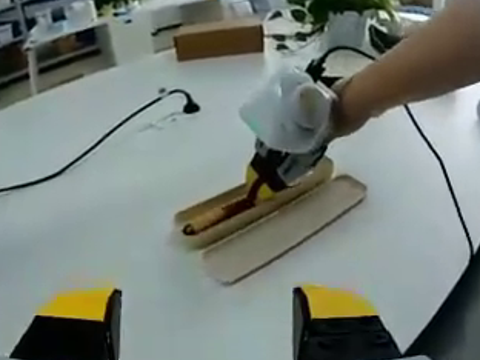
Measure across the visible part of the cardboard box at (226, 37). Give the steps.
Physical size ~ 29.8 cm
Edge pixels: (174, 43), (262, 34)
Apparent size = sqrt((262 - 174)**2 + (43 - 34)**2) = 88 px
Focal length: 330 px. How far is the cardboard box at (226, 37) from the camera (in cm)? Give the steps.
Distance from the camera = focal length * physical size / apparent size = 330 * 29.8 / 88 = 111.8 cm
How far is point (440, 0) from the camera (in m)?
1.476
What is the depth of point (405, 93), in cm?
25.9
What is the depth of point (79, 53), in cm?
492.0
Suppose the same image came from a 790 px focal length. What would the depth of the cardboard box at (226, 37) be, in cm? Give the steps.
Distance from the camera = focal length * physical size / apparent size = 790 * 29.8 / 88 = 267.5 cm
